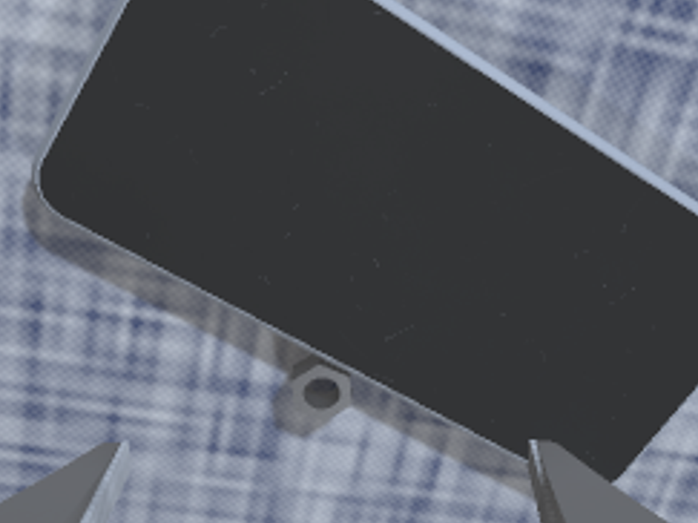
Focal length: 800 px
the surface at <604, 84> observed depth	16 centimetres
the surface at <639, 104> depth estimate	16 centimetres
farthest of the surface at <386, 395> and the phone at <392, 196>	the surface at <386, 395>
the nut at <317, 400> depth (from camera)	19 centimetres
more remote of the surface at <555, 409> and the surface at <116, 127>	the surface at <555, 409>
